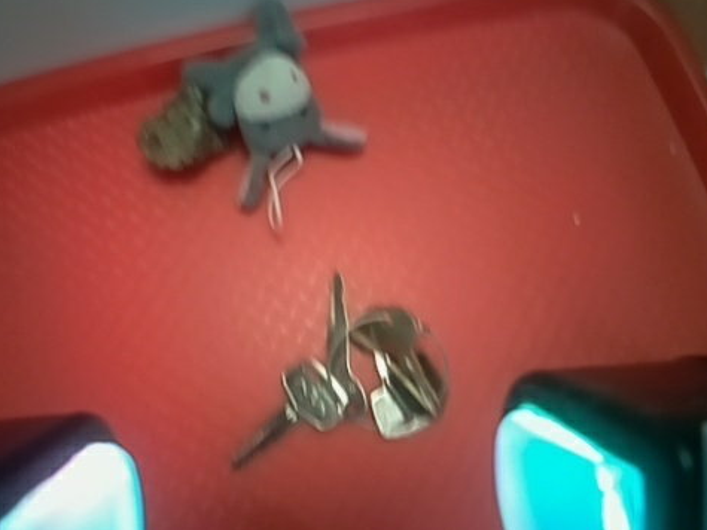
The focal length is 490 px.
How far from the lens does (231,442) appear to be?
19.9cm

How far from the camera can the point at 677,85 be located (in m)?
0.247

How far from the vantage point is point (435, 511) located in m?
0.199

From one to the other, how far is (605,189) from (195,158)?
0.193m

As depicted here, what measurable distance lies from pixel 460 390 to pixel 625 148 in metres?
0.148

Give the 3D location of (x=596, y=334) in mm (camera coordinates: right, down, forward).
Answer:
(109, 31, 222)

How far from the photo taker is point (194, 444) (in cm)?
19.8

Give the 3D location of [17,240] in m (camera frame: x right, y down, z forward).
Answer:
(-0.155, -0.012, 0.212)

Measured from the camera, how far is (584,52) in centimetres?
25.7

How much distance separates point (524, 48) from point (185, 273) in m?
0.204

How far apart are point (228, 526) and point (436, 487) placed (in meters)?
0.087

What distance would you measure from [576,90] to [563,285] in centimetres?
10.3

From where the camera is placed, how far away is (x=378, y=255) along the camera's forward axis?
0.730 feet

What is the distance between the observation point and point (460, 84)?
0.247m

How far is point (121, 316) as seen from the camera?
208 mm

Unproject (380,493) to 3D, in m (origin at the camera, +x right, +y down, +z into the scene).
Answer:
(0.011, 0.094, 0.199)

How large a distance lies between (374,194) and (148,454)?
150mm

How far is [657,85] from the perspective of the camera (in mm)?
255
